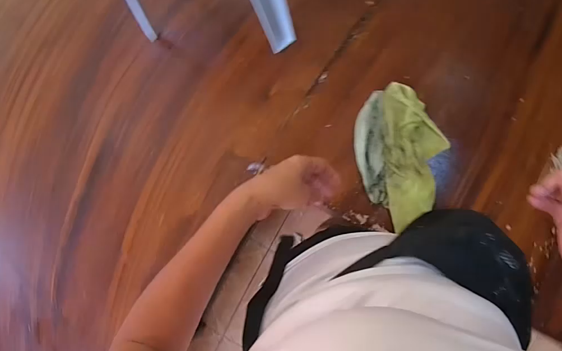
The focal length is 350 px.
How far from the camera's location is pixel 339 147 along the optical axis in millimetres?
816

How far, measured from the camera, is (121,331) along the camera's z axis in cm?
30.4

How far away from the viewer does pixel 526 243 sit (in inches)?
28.23

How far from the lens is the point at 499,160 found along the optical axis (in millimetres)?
768

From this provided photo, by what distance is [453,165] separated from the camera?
77.4 centimetres

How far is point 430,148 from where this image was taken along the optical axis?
776 mm

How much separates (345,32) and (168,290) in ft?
2.605

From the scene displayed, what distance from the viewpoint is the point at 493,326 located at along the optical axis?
0.246 meters

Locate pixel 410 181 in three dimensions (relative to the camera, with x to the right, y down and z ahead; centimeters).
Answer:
(29.3, 1.0, 74.9)

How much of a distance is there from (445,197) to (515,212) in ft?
0.700

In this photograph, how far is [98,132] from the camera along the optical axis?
93.5 centimetres

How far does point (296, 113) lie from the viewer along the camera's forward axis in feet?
2.801

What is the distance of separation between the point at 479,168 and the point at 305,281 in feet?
2.055

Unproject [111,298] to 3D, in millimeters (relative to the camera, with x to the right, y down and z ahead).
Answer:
(-498, 319, 855)

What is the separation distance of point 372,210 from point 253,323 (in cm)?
49.7

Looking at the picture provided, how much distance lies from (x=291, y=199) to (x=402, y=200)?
436 millimetres

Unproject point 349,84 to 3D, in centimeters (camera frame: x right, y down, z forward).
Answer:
(16.2, -23.0, 83.8)
